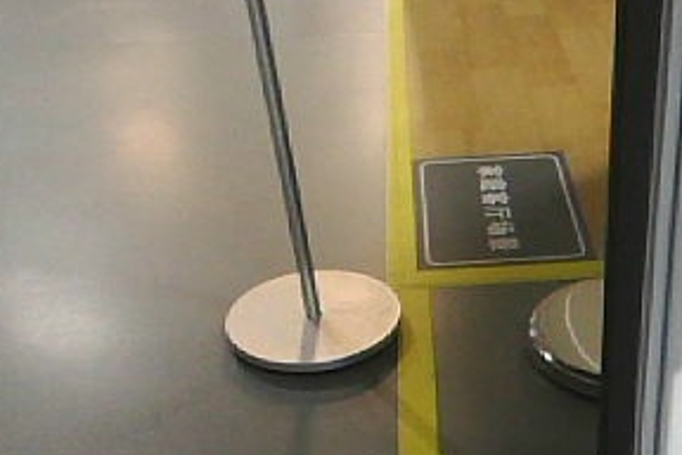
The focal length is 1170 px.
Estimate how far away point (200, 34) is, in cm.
304.2
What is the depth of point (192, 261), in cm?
203.5
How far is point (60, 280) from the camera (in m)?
2.00
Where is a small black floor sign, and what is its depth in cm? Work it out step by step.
Location: (491, 209)
Edges: (419, 214), (575, 204)
Size in the image = sqrt((575 - 419)^2 + (214 - 204)^2) = 156 px
Real size: about 28.8 cm
Depth = focal length * real size / size in the image = 1170 * 28.8 / 156 = 216.0 cm
